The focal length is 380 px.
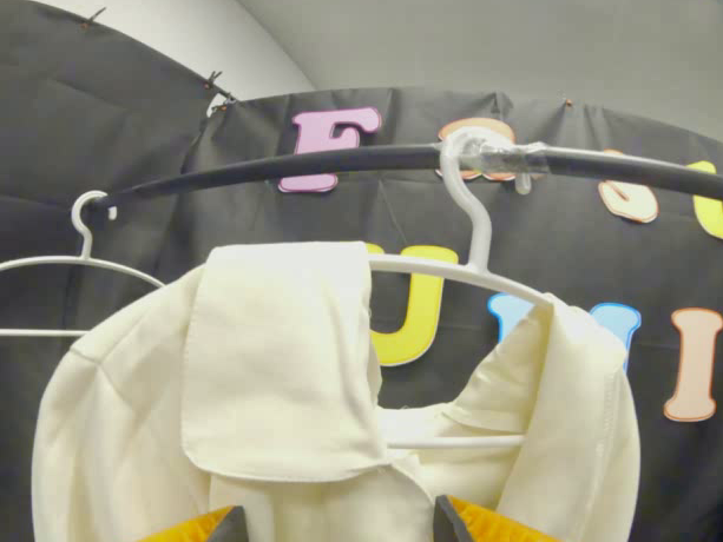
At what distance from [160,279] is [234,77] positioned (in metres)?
1.213

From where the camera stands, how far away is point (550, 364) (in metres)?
0.205

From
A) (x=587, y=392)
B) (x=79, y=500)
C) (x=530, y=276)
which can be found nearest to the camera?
(x=79, y=500)

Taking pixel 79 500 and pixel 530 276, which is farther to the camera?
pixel 530 276

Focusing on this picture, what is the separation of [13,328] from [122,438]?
2.882ft

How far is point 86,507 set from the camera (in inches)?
4.22

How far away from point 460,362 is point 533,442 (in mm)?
642

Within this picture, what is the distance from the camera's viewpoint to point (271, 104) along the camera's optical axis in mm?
1164

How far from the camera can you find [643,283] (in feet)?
2.382

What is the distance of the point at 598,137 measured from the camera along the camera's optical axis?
0.860 m

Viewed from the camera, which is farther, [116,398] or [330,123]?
[330,123]

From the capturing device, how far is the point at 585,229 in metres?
0.800

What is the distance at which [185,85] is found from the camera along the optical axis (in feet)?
3.652

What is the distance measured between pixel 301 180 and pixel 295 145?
153 mm

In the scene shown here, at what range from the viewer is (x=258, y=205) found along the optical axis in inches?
41.47

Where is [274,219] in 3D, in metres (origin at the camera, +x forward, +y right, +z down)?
(1.033, -0.242, -0.168)

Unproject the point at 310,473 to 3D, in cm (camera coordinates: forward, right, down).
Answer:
(11.2, -1.7, 7.9)
